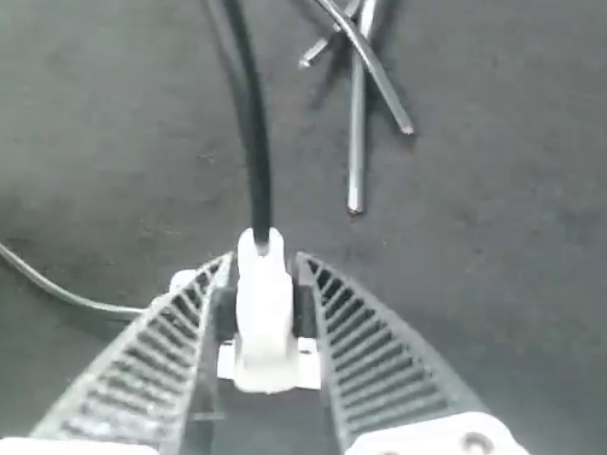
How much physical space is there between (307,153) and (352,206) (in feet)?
0.085

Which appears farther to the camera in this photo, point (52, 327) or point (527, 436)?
point (52, 327)

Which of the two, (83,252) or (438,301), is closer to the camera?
(438,301)

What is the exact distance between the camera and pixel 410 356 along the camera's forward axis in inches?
3.77

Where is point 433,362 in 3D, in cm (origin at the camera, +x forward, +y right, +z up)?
(9.4, 2.2, -2.3)

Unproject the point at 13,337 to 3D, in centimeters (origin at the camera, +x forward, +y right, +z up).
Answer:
(18.7, -9.7, -3.7)

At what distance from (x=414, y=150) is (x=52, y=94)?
14.2 centimetres

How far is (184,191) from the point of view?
0.634ft

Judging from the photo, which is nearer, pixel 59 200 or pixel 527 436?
pixel 527 436

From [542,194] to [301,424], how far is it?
0.336ft

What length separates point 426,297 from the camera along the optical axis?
170 millimetres

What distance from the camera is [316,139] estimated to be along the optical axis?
7.53 inches

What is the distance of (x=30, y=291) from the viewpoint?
191 millimetres

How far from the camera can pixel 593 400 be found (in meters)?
0.155

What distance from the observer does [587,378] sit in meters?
0.157

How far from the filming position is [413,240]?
175 mm

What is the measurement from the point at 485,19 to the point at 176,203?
0.129 metres
